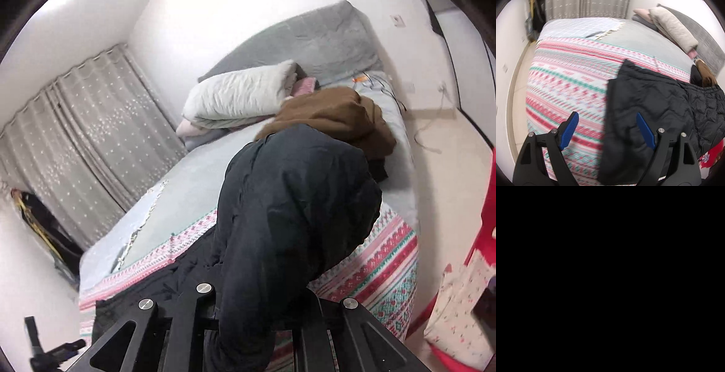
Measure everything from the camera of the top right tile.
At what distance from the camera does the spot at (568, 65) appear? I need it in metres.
0.280 metres
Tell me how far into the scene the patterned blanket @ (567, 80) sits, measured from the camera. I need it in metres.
0.246 metres
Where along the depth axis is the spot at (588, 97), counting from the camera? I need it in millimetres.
229 millimetres
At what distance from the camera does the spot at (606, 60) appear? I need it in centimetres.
32.9 centimetres
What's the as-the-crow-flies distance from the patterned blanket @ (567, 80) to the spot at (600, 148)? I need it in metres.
0.206 metres
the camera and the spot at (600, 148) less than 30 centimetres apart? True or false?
true
